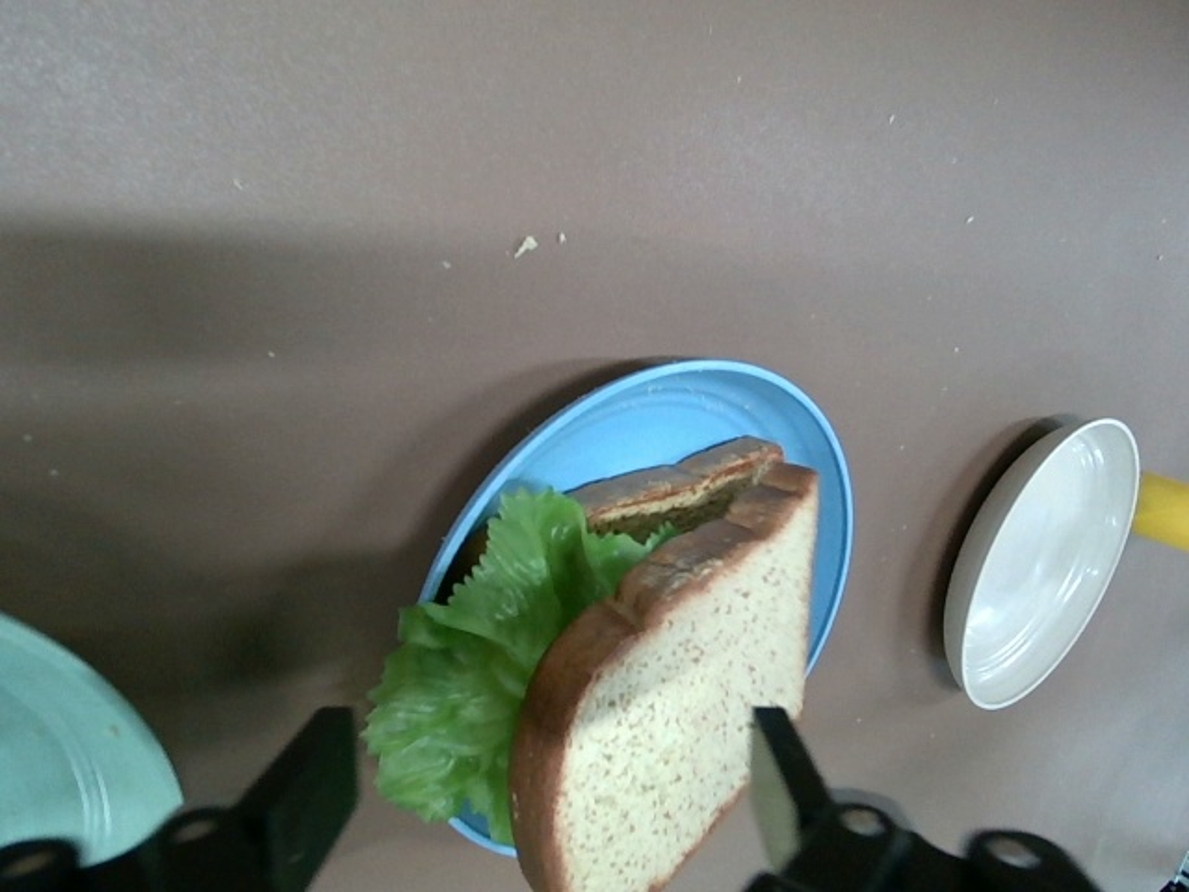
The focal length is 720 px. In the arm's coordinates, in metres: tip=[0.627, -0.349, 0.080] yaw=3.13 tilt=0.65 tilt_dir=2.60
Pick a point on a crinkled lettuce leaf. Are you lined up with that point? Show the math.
Crinkled lettuce leaf: pixel (467, 669)
Going straight down, the gripper lands at: (451, 600)
Gap right in the image ~ 0.000 m
Gap up in the image ~ -0.021 m
Image right, in the arm's axes = (cos(yaw), sin(yaw)) = (cos(3.13), sin(3.13)) = (-1.000, 0.012)
Image up, in the arm's axes = (-sin(yaw), cos(yaw)) = (-0.012, -1.000)
Move = gap right * image right + gap up * image up = 0.000 * (-1.000, 0.012) + (-0.021) * (-0.012, -1.000) = (0.000, 0.021) m
New position = tip + move = (0.627, -0.349) + (0.000, 0.021) = (0.627, -0.328) m
Length of the move = sqrt(0.000**2 + 0.021**2) = 0.021 m
Lined up (within 0.02 m)? 0.021 >= 0.02, so no
